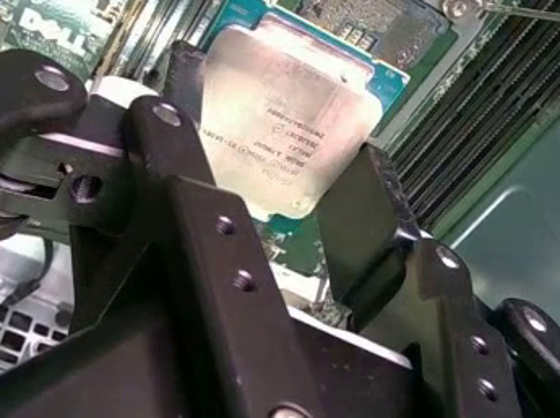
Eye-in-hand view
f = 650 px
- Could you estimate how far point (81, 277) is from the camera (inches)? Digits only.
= 4.1
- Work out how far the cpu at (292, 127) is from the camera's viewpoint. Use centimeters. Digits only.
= 14.7
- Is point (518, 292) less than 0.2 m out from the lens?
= No
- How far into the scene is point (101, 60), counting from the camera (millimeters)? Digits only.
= 243
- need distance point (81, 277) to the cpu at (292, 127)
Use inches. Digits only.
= 2.5
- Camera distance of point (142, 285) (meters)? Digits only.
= 0.091
